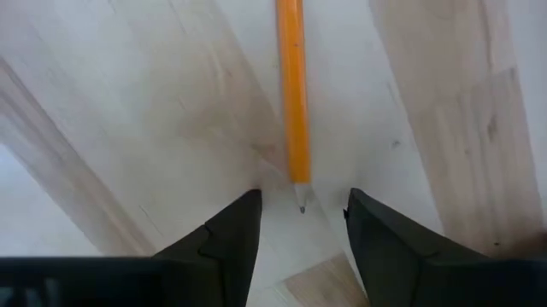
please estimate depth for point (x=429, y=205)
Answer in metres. roughly 0.109 metres
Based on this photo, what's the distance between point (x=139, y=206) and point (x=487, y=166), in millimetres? roughly 132 millimetres
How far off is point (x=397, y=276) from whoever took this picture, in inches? roughly 2.6 inches
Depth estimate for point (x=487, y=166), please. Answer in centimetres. roughly 10.7 centimetres
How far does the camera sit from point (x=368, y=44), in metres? roughly 0.089 metres
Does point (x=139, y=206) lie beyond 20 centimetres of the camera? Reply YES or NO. NO
